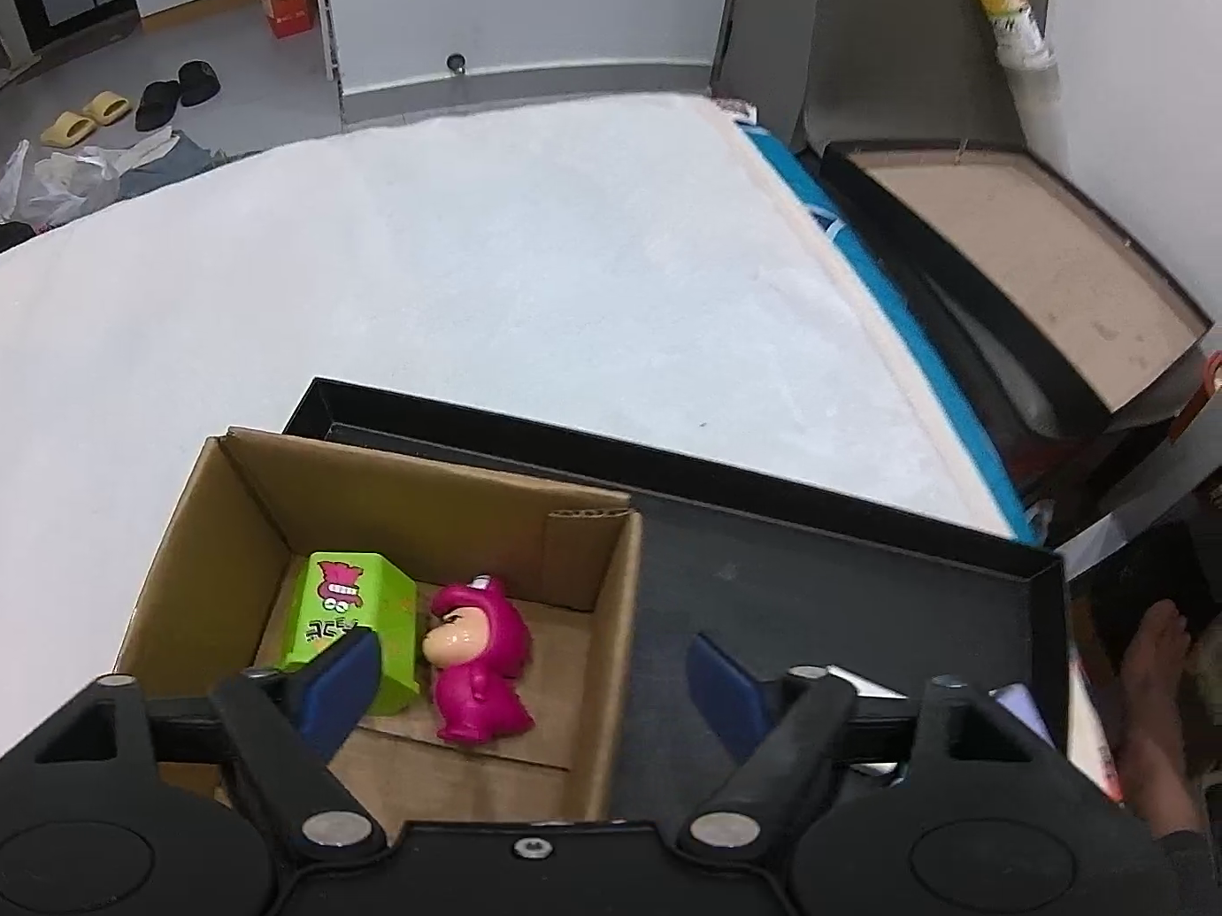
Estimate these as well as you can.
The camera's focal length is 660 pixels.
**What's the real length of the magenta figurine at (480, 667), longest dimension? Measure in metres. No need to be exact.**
The actual length of the magenta figurine at (480, 667) is close to 0.06 m.

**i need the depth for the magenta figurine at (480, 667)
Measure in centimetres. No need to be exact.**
Along the camera's viewing axis, the magenta figurine at (480, 667) is 23 cm out.

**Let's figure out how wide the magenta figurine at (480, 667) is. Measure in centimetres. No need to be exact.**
The magenta figurine at (480, 667) is roughly 4 cm across.

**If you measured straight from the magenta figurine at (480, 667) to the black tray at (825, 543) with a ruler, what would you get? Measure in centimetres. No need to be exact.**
The estimated distance from the black tray at (825, 543) to the magenta figurine at (480, 667) is 18 cm.

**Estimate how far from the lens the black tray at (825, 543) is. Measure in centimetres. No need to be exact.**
The distance from the camera to the black tray at (825, 543) is 30 cm.

